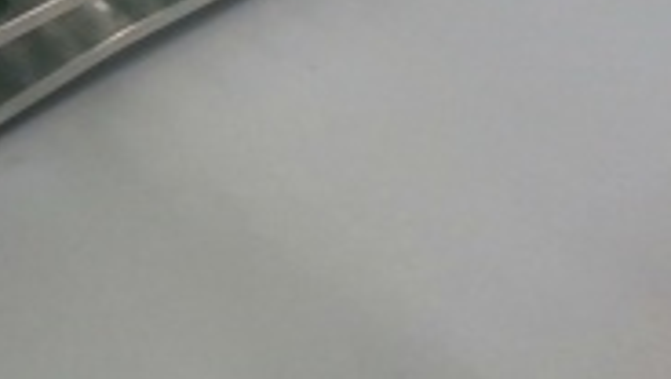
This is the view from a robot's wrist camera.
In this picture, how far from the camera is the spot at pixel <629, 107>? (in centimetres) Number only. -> 26.4
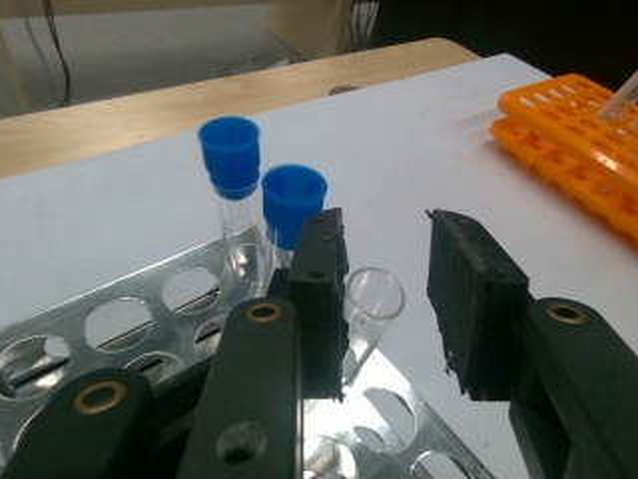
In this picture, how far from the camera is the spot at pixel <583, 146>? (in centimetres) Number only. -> 30.7
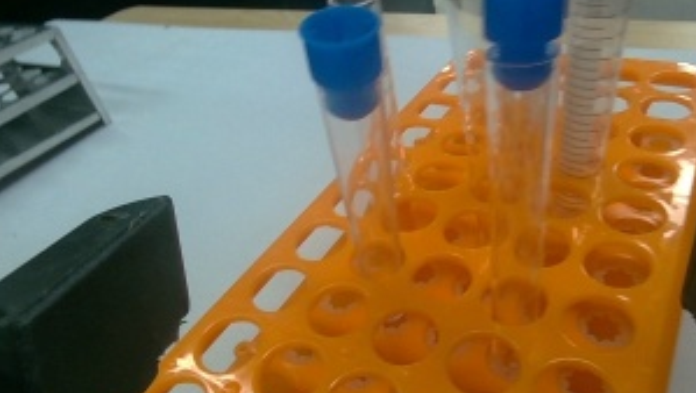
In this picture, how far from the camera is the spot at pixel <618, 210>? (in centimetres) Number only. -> 15.3
